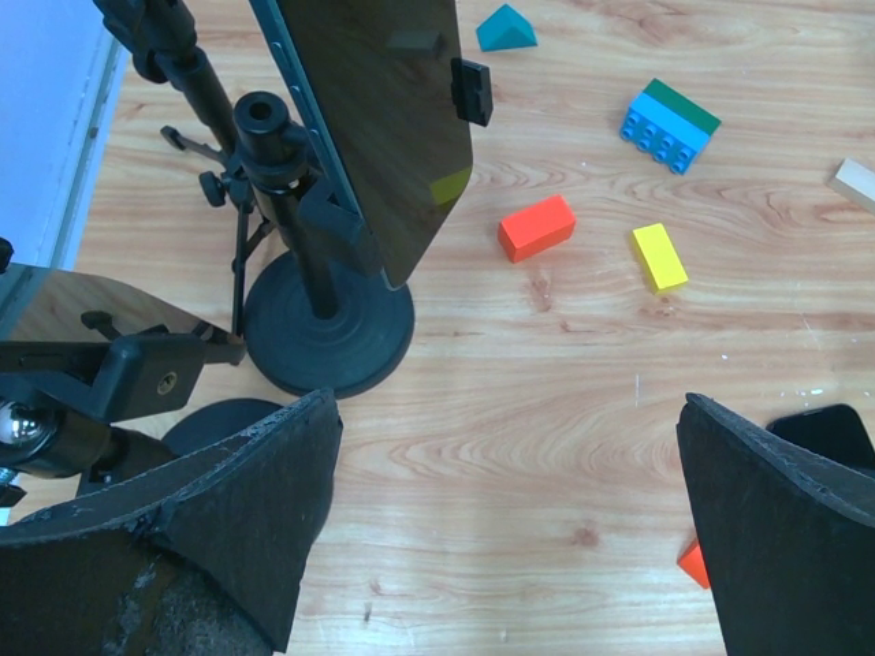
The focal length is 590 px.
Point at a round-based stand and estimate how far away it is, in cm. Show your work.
Pixel: (339, 351)
Edges: (244, 306), (402, 356)
Size in pixels = √((402 − 244)² + (356 − 306)²) = 166 px
Real size ≈ 10.9 cm
Depth = focal length × real size / size in pixels = 590 × 10.9 / 166 = 38.7 cm
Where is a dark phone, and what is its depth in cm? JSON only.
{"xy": [827, 429], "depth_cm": 40.3}
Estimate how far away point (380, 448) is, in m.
0.378
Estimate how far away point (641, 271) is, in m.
0.438
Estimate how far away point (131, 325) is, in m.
0.203
